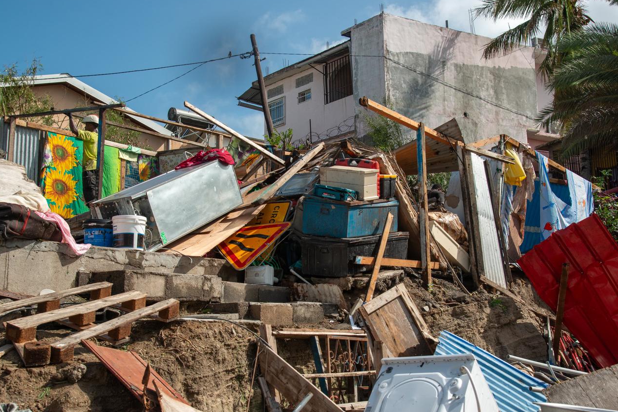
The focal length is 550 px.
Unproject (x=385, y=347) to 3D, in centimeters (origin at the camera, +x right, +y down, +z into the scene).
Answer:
(94, 174, 676)

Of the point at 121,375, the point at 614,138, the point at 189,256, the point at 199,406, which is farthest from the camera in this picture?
the point at 614,138

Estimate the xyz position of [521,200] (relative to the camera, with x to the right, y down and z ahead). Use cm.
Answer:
(402, -10, 1045)

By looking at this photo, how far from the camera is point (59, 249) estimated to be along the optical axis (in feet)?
19.3

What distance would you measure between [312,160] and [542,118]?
532 inches

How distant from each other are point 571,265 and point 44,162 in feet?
29.8

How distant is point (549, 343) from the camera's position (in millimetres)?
7941

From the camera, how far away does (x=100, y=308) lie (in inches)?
214

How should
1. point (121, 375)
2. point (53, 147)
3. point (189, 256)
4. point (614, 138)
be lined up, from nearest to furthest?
point (121, 375) < point (189, 256) < point (53, 147) < point (614, 138)

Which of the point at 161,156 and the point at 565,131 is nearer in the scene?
the point at 161,156

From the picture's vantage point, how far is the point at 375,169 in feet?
28.1

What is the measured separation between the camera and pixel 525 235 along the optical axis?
10958 millimetres

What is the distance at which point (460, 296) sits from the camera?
843cm

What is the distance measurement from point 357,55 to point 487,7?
17.6 feet

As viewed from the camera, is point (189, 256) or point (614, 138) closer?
point (189, 256)

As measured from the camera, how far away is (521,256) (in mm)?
10258

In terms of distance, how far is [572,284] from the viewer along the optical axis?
26.5ft

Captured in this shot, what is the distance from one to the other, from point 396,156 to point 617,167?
15.3 metres

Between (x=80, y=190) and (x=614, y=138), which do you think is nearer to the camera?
(x=80, y=190)

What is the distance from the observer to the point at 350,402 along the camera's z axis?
6517mm

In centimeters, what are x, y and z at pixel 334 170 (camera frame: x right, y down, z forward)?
(40, -56, 854)

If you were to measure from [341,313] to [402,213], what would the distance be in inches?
85.4

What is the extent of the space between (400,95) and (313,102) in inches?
170
